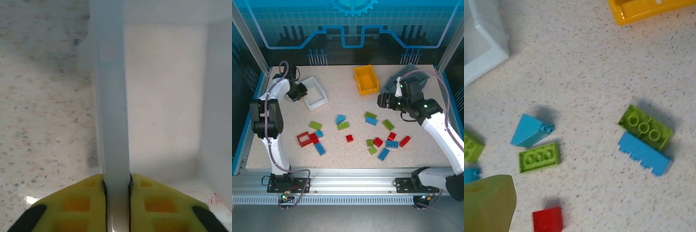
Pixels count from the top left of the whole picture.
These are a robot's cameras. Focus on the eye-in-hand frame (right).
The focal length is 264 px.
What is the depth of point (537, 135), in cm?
37.6
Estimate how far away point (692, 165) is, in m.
0.311
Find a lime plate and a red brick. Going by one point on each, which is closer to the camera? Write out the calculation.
Lime plate: at (539, 157), depth: about 38.2 cm
Red brick: at (548, 221), depth: about 33.4 cm
Depths: 33.4 < 38.2
Answer: red brick
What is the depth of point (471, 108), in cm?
47.0
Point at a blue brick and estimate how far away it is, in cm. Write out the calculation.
Position in the image: (643, 154)
Edge pixels: (619, 140), (667, 170)
Size in pixels = sqrt((667 - 619)^2 + (170 - 140)^2) = 57 px
Real size: about 6.5 cm
Depth = focal length * real size / size in pixels = 264 * 6.5 / 57 = 30.1 cm
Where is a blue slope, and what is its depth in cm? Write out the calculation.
Position in the image: (528, 131)
Edge pixels: (516, 127), (543, 139)
Size in pixels = sqrt((543 - 516)^2 + (139 - 127)^2) = 30 px
Real size: about 4.1 cm
Depth = focal length * real size / size in pixels = 264 * 4.1 / 30 = 36.1 cm
